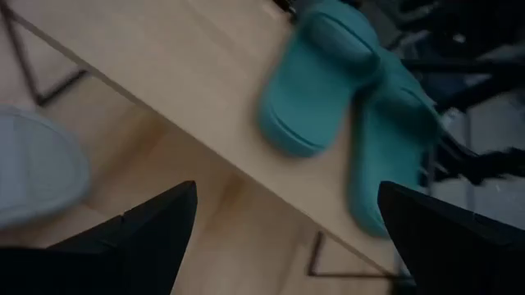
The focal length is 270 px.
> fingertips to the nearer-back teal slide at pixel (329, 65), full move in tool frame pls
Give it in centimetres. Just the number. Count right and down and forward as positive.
6.2, -4.3, 21.3
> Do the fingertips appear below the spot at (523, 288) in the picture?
no
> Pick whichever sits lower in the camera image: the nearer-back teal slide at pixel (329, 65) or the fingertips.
the fingertips
